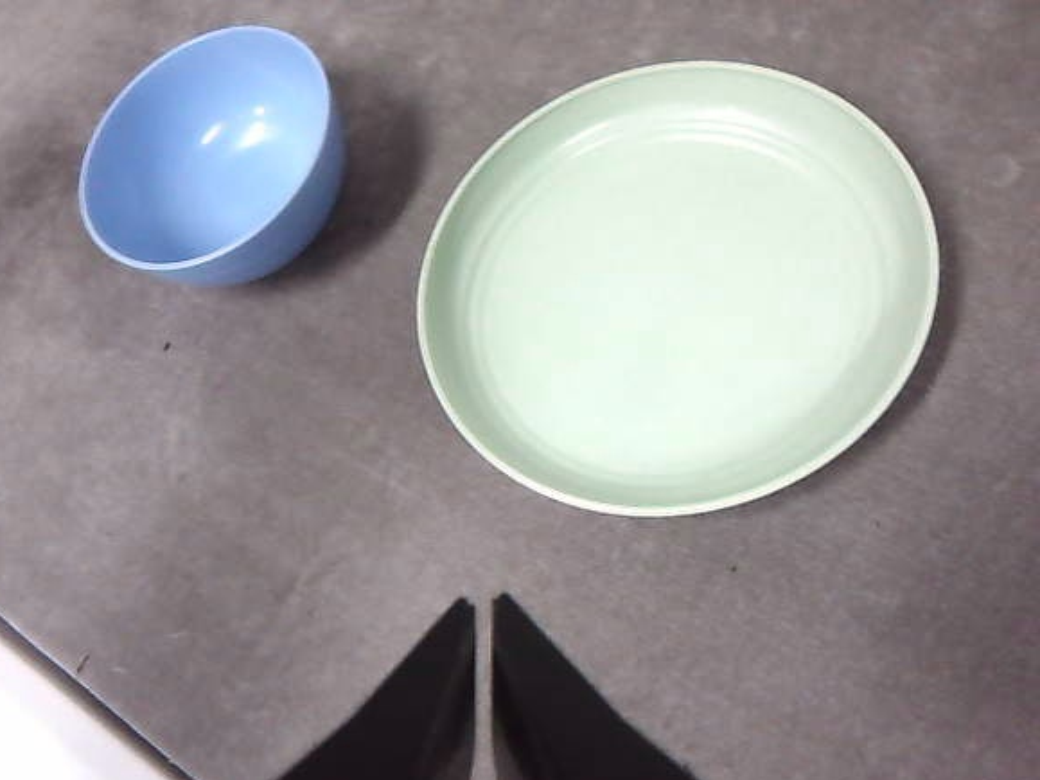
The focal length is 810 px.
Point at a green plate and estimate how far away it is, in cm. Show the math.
Position in the image: (678, 286)
Endpoints: (419, 289), (938, 289)
Span in the image = 938 − 419 = 519 px
Real span ≈ 19.8 cm
Distance = focal length × real span ÷ span in the image = 810 × 19.8 ÷ 519 = 30.9 cm
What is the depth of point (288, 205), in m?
0.349
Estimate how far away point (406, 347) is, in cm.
37.6
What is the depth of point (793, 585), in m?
0.292
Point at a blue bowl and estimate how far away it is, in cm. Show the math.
Position in the image: (211, 153)
Endpoints: (83, 155), (343, 155)
Span in the image = 343 − 83 = 260 px
Real span ≈ 13.1 cm
Distance = focal length × real span ÷ span in the image = 810 × 13.1 ÷ 260 = 40.8 cm
